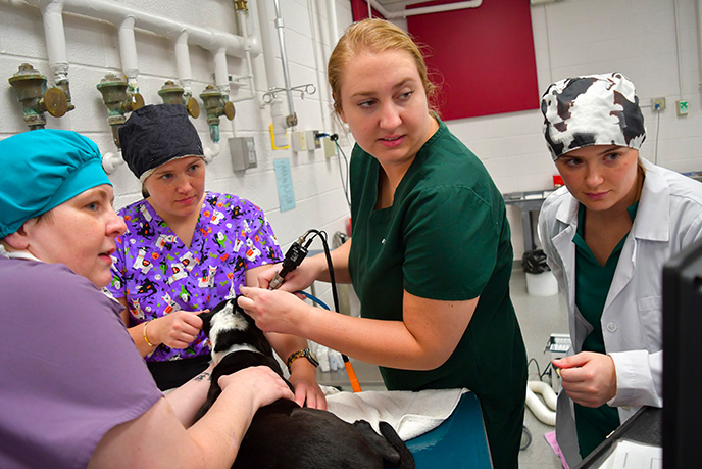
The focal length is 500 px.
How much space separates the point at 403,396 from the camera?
3.99ft

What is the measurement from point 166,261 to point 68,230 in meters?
0.69

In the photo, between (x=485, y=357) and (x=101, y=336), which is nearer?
(x=101, y=336)

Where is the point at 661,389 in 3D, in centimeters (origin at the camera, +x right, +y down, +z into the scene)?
(23, 12, 38)

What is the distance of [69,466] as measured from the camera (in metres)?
0.61

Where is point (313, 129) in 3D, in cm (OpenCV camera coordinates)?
(-27, -76, 366)

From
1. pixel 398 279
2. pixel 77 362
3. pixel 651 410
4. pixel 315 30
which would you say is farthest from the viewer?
pixel 315 30

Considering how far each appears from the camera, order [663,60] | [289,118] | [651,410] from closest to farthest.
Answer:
[651,410] → [289,118] → [663,60]

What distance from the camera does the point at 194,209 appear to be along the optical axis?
154cm

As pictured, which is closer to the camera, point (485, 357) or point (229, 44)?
point (485, 357)

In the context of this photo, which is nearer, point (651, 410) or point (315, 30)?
point (651, 410)

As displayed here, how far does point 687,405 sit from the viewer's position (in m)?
0.37

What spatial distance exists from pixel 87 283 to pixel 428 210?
642 millimetres

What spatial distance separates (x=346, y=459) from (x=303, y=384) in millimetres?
374

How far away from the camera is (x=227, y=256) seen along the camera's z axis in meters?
1.58

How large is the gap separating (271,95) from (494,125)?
3123 mm

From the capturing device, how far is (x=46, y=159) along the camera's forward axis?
794 millimetres

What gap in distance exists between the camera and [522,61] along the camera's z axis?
16.7 ft

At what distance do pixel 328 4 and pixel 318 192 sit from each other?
146 centimetres

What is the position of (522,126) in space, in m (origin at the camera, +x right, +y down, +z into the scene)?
(1.79, -1.12, 5.24)

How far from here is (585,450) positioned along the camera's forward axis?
142cm

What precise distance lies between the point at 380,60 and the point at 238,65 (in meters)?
1.82

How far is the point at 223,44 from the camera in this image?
241cm
